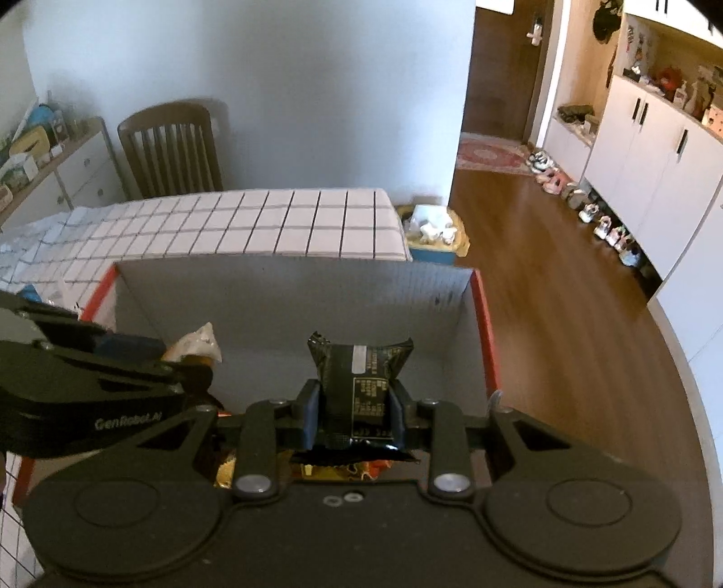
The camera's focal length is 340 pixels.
Prompt: From the camera, how far is the point at column 228, row 201? Measure in cm. Tell me briefly.
Response: 46.8 centimetres, roughly.

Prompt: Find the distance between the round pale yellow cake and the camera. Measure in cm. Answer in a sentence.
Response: I'd need a view that shows the round pale yellow cake, and this one doesn't.

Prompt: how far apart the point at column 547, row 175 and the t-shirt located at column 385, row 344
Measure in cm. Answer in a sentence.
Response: I don't see the t-shirt anywhere in the frame.

Prompt: Which sits closer to the camera, the black packet or the point at column 441, row 154, in this frame? Tell me briefly.
Response: the black packet

Prompt: Find the depth of the point at column 583, row 364. Measure in cm. Answer in a sentence.
Response: The point at column 583, row 364 sits about 113.4 centimetres away.

